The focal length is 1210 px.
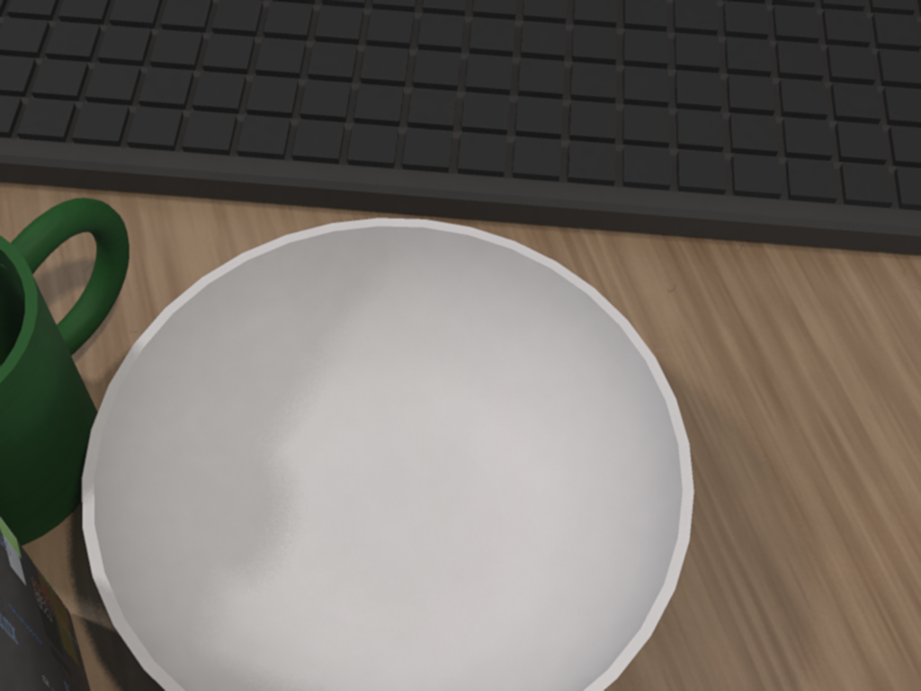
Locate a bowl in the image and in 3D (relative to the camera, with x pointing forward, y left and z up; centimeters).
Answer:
[388,472], at (36.7, 2.2, -3.9)

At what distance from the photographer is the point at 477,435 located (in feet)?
1.228

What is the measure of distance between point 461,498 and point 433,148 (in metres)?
0.127

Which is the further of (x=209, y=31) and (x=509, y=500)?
(x=209, y=31)

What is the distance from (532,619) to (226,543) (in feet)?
0.297

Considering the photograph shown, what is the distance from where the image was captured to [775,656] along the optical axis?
0.346m

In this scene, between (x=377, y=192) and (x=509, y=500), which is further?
(x=377, y=192)

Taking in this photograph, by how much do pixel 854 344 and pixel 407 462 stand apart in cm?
15.5

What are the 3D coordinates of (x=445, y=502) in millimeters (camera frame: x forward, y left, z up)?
(363, 4, -47)

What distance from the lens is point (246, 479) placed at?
36.2 cm

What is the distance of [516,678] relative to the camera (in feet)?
1.062

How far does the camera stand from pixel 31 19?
44.7cm

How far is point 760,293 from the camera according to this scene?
0.411 metres

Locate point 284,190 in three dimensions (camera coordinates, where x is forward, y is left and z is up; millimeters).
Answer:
(415, 61, 53)

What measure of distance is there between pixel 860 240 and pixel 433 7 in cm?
17.8

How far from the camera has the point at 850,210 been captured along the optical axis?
413 millimetres

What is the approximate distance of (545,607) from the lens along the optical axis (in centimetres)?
34.1

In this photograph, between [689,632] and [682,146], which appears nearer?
[689,632]
